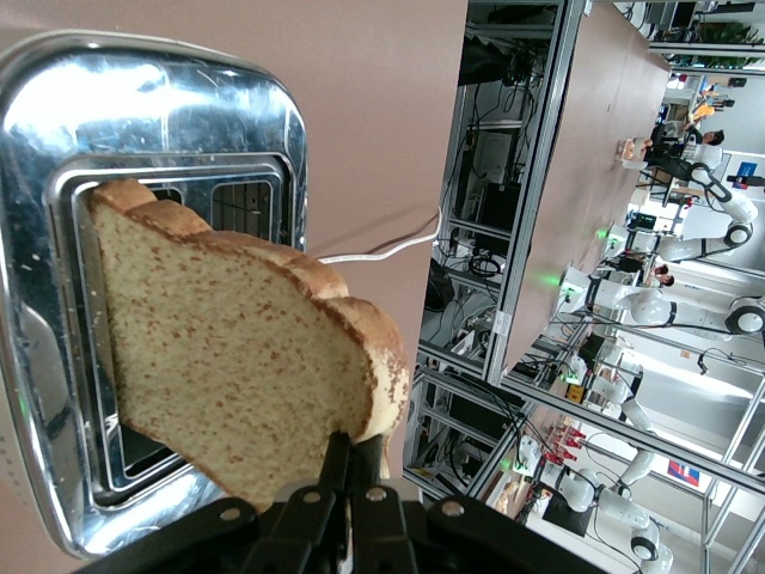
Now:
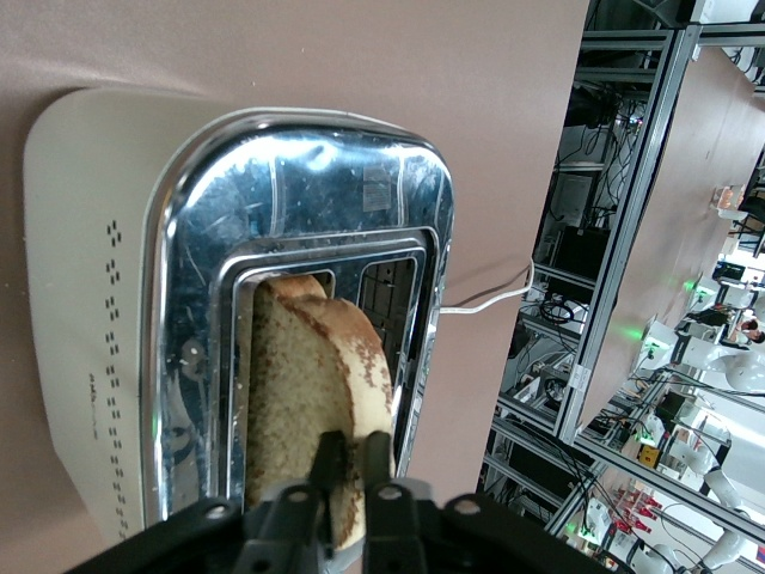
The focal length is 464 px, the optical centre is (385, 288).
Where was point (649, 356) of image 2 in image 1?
[566, 300]
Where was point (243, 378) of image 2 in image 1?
[96, 286]
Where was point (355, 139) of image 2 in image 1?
[185, 65]
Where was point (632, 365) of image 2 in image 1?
[552, 309]
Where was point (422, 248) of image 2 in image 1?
[276, 173]
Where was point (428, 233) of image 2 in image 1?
[280, 159]
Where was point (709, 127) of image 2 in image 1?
[608, 81]
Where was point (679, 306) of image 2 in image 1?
[594, 253]
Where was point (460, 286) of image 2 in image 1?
[367, 235]
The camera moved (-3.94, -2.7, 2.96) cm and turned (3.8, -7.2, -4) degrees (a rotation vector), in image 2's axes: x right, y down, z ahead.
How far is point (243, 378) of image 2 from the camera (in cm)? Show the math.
Same point in image 1: (96, 286)
Lens distortion: small
Corrected for the turn = (96, 286) rotated by (-3.8, 7.2, 4) degrees = (171, 299)
Parallax in y = 299 − 378 = -79 px
Pixels from centre = 299 − 288 = 11 px
Depth = (focal length × move down − pixels from centre × move ahead) ÷ parallax = (464 × (-2.7) − 11 × 2.96) ÷ (-79) = (-1252.8 − 32.56) ÷ (-79) = -1285.36 ÷ (-79) = 16.3 cm
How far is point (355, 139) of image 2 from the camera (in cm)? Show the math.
Same point in image 1: (185, 65)
Lens distortion: small
Corrected for the turn = (185, 65) rotated by (-3.8, 7.2, 4) degrees = (269, 100)
Parallax in x = 269 − 355 = -86 px
Pixels from centre = 269 − 385 = -116 px
Depth = (focal length × move right − pixels from centre × move ahead) ÷ parallax = (464 × (-3.94) − (-116) × 2.96) ÷ (-86) = (-1828.16 − (-343.36)) ÷ (-86) = -1484.8 ÷ (-86) = 17.3 cm
